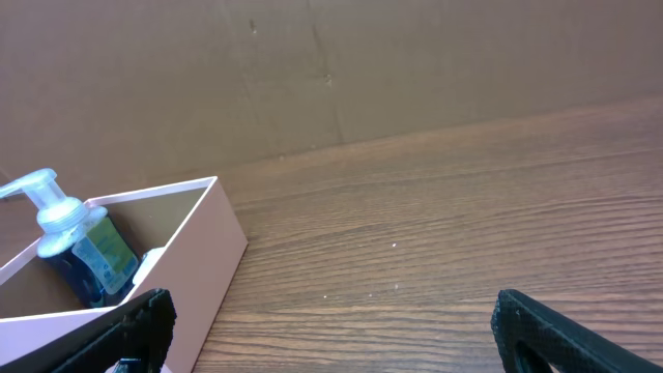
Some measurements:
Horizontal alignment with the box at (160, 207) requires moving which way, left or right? Left
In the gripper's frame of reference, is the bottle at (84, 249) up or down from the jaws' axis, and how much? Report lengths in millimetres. 141 millimetres down
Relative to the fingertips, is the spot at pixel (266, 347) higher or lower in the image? Lower
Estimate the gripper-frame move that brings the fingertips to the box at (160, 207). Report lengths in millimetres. 212 millimetres left; 128 millimetres down; 295 millimetres forward
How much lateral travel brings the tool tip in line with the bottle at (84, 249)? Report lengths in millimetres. 265 millimetres left
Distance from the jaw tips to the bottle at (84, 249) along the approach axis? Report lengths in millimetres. 225 millimetres
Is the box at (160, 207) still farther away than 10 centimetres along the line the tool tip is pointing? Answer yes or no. Yes
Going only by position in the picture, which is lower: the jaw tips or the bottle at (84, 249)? The jaw tips
